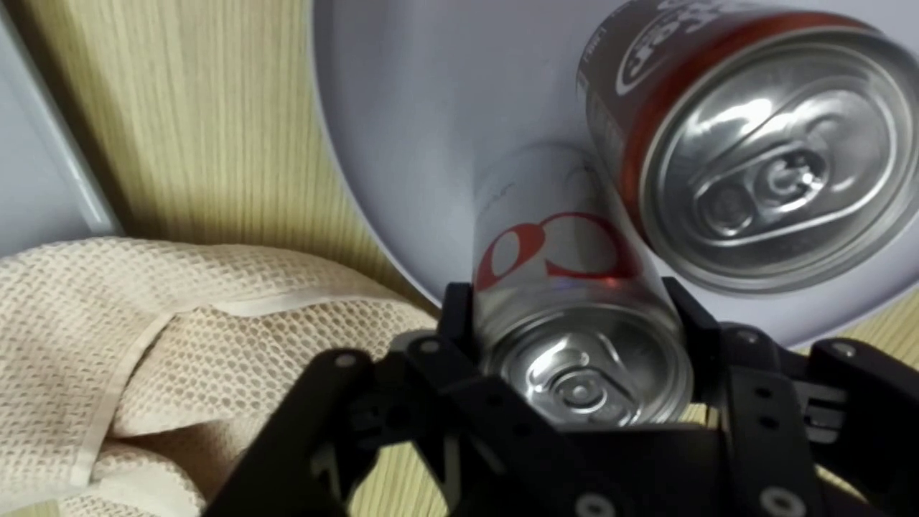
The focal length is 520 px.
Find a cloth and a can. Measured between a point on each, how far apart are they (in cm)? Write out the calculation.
Cloth: pixel (164, 334), depth ~ 25.7 cm
Can: pixel (579, 329), depth ~ 12.8 cm
Offset across the image ~ 17.7 cm
Depth offset = 25.7 - 12.8 = 12.9 cm
Distance = sqrt(offset across the image**2 + depth offset**2) = sqrt(17.7**2 + 12.9**2) = 21.9 cm
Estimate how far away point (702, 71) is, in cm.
9.6
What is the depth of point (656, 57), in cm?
11.4
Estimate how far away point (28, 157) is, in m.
0.222
